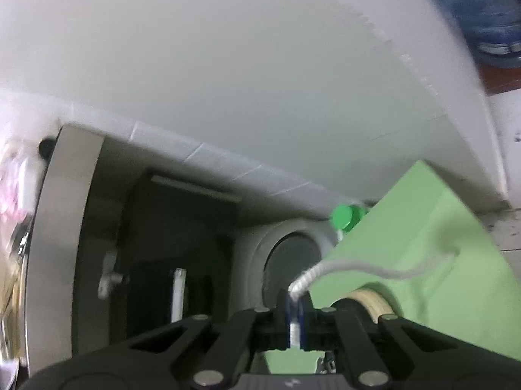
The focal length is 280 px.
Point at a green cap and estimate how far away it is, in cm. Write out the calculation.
Location: (345, 216)
Endpoints: (334, 227), (356, 205)
Apparent size = √((356 - 334)² + (227 - 205)²) = 31 px
True size ≈ 5.8 cm
Distance from the camera = focal length × true size / apparent size = 280 × 5.8 / 31 = 52.4 cm
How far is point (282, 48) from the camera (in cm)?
17.8
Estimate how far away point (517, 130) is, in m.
0.469
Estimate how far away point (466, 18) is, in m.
0.420
